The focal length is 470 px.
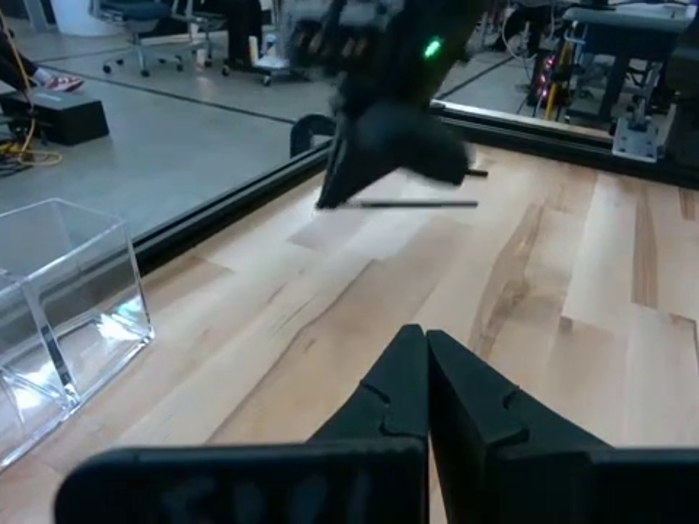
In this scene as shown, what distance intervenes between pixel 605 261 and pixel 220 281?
30.4 centimetres

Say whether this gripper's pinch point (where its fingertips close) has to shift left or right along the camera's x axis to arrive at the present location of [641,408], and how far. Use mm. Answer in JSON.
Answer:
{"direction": "right", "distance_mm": 142}

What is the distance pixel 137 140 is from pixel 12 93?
698mm

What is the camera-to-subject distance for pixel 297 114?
347.1 centimetres

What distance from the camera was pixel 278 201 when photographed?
0.452 m

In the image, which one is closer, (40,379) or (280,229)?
(40,379)

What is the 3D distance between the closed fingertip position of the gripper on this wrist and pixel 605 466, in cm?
7.4

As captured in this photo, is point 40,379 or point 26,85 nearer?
point 40,379

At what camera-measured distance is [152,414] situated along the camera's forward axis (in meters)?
0.243

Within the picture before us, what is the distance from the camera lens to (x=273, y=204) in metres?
0.446

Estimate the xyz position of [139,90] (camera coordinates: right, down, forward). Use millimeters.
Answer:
(-1617, -1323, 3771)

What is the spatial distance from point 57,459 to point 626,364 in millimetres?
307

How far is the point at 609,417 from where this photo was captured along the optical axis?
0.792 feet

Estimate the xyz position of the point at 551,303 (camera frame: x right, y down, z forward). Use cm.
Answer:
(14.4, 2.9, 32.4)

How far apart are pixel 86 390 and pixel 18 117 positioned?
3147 millimetres

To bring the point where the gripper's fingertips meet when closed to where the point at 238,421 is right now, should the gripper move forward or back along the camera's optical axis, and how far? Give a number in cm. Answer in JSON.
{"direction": "forward", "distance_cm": 13.1}

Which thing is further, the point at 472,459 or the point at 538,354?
the point at 538,354

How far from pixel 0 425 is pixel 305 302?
0.553 ft

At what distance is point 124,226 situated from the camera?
0.245m

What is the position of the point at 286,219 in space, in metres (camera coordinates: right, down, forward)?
(-0.055, -0.038, 0.421)

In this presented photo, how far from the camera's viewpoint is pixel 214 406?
24.7 cm

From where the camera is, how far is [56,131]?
2760 mm

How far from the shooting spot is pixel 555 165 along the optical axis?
554mm

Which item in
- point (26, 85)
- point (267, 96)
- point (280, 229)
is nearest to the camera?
point (280, 229)

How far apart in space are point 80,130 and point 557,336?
10.244 feet

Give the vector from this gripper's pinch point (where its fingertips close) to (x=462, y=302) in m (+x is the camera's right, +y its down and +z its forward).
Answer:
(0.060, 0.008, 0.217)

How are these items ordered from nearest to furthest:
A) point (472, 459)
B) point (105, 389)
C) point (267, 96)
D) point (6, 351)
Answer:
point (472, 459) → point (6, 351) → point (105, 389) → point (267, 96)
